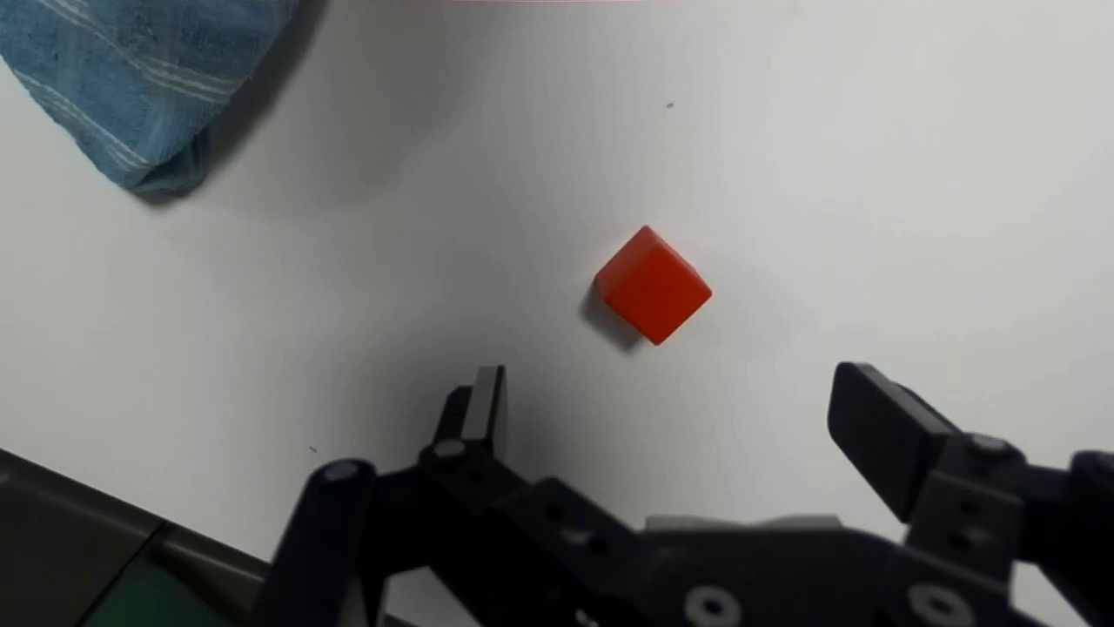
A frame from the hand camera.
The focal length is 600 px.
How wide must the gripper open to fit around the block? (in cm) 6.3 centimetres.
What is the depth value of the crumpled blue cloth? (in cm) 31.3 centimetres.
